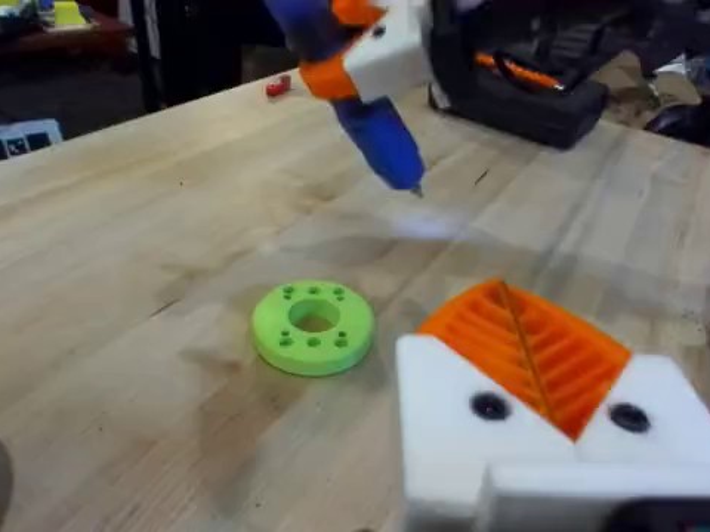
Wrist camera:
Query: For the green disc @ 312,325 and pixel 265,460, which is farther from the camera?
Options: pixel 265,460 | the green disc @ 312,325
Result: the green disc @ 312,325
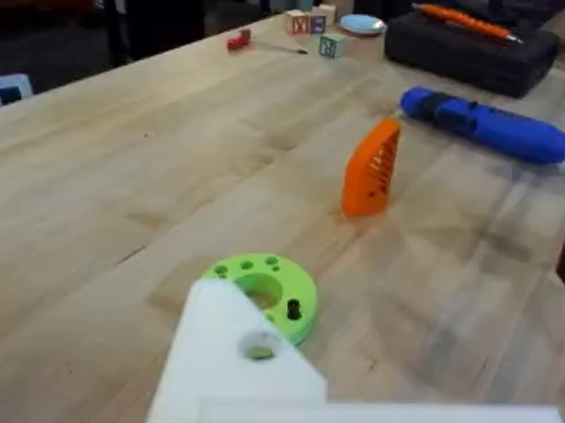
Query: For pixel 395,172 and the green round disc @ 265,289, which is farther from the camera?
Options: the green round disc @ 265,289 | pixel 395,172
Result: pixel 395,172
